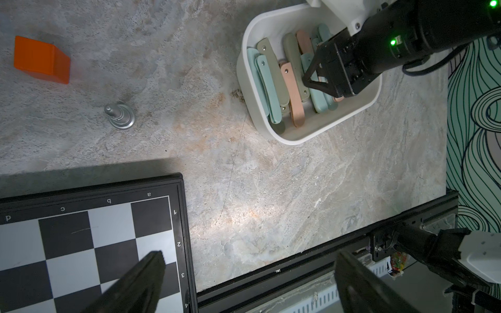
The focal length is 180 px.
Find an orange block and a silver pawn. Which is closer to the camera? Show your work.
Orange block: at (40, 59), depth ~ 17.2 cm
Silver pawn: at (120, 117), depth ~ 19.5 cm
Comparison: 17.2 < 19.5
Answer: orange block
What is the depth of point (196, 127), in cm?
25.8
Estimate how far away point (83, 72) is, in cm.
20.8
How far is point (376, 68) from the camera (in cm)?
20.4
